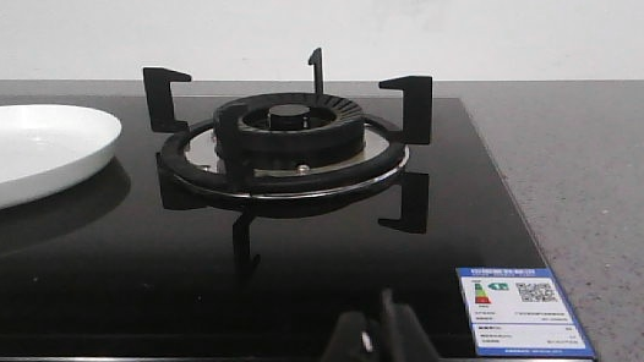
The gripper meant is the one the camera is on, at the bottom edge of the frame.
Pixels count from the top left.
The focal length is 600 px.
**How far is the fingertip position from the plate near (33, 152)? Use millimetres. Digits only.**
418

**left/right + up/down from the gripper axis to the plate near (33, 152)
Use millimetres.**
left by 250 and down by 59

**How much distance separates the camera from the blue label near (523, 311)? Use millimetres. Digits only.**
269

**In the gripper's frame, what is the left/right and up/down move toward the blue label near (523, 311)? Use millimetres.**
right by 66 and down by 74

